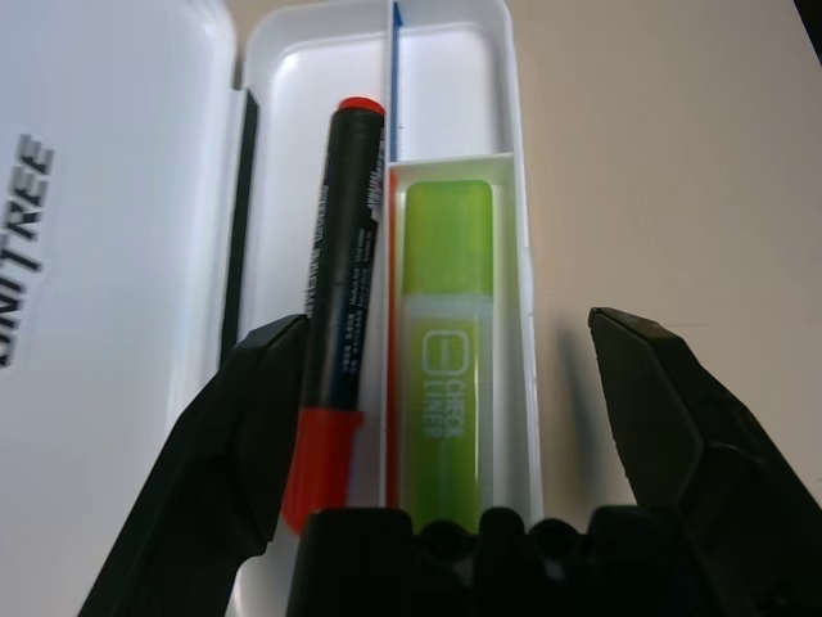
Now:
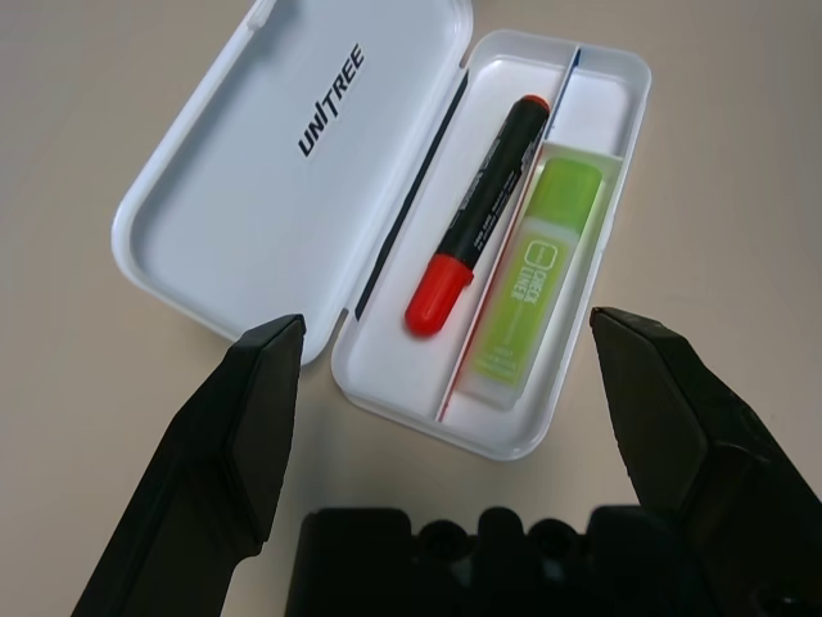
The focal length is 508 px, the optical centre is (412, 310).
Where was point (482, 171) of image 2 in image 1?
[318, 246]
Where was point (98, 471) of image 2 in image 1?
out of view
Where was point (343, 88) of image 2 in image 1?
[32, 219]
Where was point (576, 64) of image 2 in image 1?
[399, 24]
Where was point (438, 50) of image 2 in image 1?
[192, 77]
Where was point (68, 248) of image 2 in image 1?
out of view
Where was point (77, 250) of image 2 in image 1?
out of view
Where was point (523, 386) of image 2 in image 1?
hidden
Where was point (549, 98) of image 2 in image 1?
[378, 87]
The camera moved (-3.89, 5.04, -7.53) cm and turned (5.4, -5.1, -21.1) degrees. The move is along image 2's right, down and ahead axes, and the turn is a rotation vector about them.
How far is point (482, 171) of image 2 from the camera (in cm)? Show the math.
Same point in image 1: (318, 246)
Lens distortion: small
Without the rotation = (318, 246) rotated by (-5.4, 5.1, 21.1) degrees = (384, 273)
Shift in y = 273 − 171 = 102 px
Pixels from centre = 273 − 310 = -37 px
Depth = (focal length × move down − pixels from centre × move ahead) / shift = (508 × 5.04 − (-37) × (-7.53)) / 102 = (2560.32 − 278.61) / 102 = 2281.71 / 102 = 22.4 cm
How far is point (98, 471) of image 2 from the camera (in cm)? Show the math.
Same point in image 1: out of view, so can't triangulate
Depth by eye ≈ 19.9 cm
